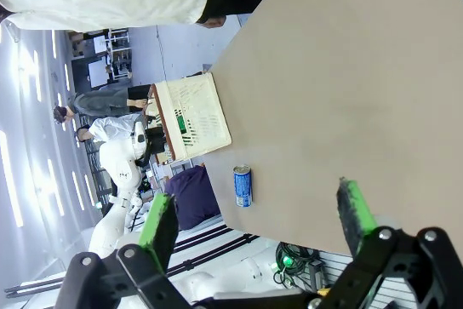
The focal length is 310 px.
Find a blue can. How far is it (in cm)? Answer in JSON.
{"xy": [242, 173], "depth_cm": 90.5}
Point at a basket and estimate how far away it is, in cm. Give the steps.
Location: (190, 106)
Opposite edges: (182, 79), (203, 153)
Span in the image = √((203 − 182)² + (153 − 79)²) = 77 px
Real span ≈ 25.1 cm
Depth = focal length × real span ÷ span in the image = 310 × 25.1 ÷ 77 = 101.1 cm
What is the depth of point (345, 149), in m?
0.555
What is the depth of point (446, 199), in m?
0.381
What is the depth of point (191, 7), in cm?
75.6
